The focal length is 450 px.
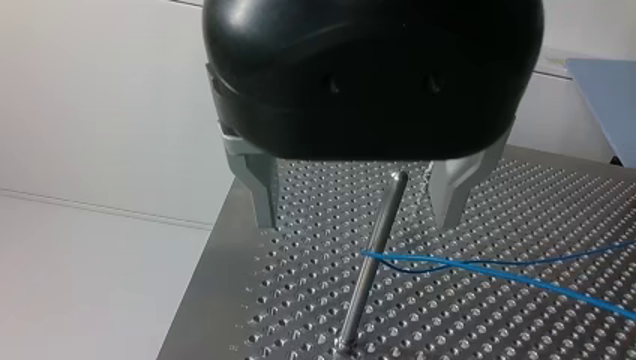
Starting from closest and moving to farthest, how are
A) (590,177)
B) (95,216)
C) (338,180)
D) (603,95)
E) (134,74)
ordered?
(338,180)
(590,177)
(603,95)
(134,74)
(95,216)

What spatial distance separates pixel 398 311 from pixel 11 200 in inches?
57.75

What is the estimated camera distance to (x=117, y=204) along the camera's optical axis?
143.6cm

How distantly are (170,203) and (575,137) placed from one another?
117.9 cm

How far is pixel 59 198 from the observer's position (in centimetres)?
143.5

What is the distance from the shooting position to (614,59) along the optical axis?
1.21 m

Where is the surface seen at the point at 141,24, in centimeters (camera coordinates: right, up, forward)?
(-45.0, 42.0, 113.4)

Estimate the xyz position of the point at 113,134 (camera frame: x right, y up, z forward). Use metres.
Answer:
(-0.598, 0.171, 1.303)

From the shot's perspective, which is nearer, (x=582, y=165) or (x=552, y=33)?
(x=582, y=165)

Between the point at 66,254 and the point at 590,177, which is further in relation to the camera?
the point at 66,254

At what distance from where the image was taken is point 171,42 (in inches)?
45.37

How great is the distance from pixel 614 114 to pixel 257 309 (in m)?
0.98

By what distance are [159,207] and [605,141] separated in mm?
1297

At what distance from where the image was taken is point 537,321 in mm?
422

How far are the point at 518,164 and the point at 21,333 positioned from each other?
1.13 metres

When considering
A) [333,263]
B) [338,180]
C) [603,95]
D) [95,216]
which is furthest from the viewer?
[95,216]

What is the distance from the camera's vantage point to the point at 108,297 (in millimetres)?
1194

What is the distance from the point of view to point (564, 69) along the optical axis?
1.15 metres

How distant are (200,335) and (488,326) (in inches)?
9.62

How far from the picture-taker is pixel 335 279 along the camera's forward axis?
0.42 metres

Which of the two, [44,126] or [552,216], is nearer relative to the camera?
[552,216]

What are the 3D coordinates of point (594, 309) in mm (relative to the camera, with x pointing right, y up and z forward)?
(267, -114, 450)

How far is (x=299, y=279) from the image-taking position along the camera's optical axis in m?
0.41
